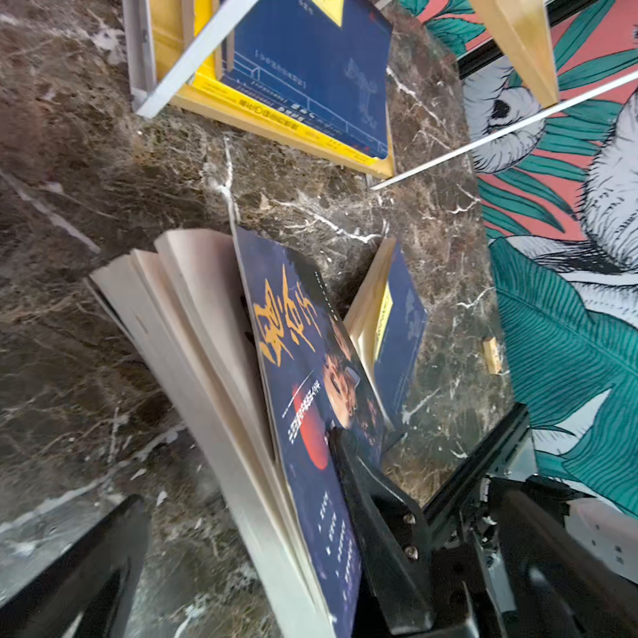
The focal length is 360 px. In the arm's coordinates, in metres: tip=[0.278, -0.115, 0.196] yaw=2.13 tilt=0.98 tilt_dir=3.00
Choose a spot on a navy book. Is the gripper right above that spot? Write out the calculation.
Navy book: at (304, 54)
Going straight down, the gripper lands at: (109, 447)
Error right in the image ≈ 0.090 m
Error up in the image ≈ 0.283 m
Image right, in the arm's axes = (cos(yaw), sin(yaw)) = (cos(2.13), sin(2.13)) = (-0.531, 0.848)
Image up, in the arm's axes = (-sin(yaw), cos(yaw)) = (-0.848, -0.531)
Move = error right · image right + error up · image up = 0.090 · (-0.531, 0.848) + 0.283 · (-0.848, -0.531) = (-0.288, -0.074) m
Target = tip + move = (0.278, -0.115) + (-0.288, -0.074) = (-0.010, -0.189) m
Distance to move = √((-0.288)² + (-0.074)²) = 0.297 m
Lined up (within 0.02 m)? 0.297 ≥ 0.02, so no
